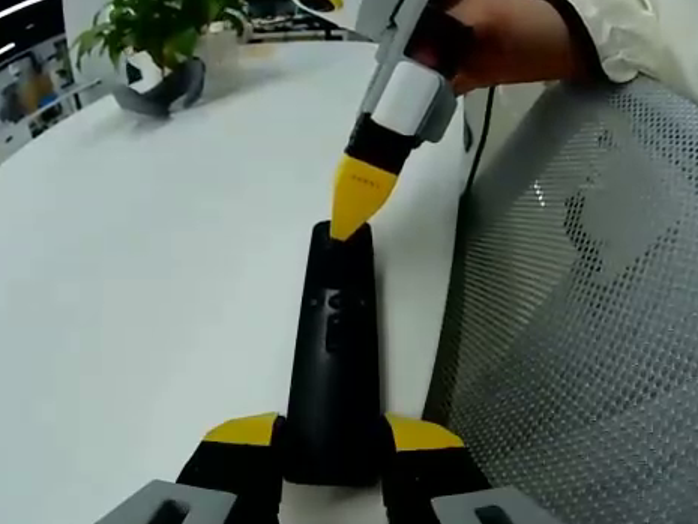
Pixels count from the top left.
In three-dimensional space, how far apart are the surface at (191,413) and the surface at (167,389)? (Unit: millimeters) Straight line: 20 millimeters.
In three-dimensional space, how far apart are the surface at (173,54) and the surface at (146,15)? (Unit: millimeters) Straight line: 102 millimeters.
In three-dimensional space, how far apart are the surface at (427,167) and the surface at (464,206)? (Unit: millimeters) Straight line: 71 millimeters.
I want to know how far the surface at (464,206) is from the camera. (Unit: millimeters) That's 238 millimeters.
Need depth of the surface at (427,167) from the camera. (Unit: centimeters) Depth: 28.9 centimeters.
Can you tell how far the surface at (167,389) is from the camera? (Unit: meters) That's 0.134 meters.
